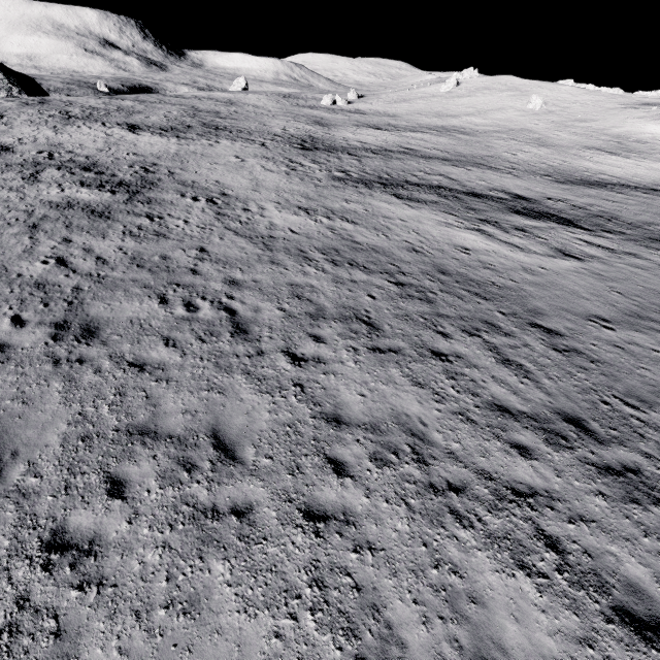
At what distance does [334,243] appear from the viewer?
51.3 feet

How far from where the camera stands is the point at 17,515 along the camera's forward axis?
18.0 feet

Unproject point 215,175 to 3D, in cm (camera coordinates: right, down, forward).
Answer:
(-822, -1102, 2359)

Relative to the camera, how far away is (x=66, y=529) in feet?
17.6

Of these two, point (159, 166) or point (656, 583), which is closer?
point (656, 583)

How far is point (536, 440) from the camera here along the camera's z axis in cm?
756

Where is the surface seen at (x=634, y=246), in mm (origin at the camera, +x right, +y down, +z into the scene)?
(17459, -4756, 18906)

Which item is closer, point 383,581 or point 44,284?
point 383,581

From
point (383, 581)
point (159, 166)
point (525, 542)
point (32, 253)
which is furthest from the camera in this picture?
point (159, 166)

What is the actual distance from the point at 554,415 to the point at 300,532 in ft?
22.2

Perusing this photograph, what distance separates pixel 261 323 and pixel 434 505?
673 cm

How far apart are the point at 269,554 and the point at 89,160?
97.5ft

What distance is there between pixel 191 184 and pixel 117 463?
2000cm

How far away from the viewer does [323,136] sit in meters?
43.8

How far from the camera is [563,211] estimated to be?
23734mm

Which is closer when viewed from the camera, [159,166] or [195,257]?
[195,257]

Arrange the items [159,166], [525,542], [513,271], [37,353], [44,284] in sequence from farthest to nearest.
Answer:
1. [159,166]
2. [513,271]
3. [44,284]
4. [37,353]
5. [525,542]

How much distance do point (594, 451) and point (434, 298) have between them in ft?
21.6

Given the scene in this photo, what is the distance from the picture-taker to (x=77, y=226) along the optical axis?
14789 millimetres

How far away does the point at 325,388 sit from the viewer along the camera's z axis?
830cm

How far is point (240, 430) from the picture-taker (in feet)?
23.4

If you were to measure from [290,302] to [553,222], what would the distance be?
19823mm

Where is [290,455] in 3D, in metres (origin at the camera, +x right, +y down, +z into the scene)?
(-0.81, 2.57, 6.76)
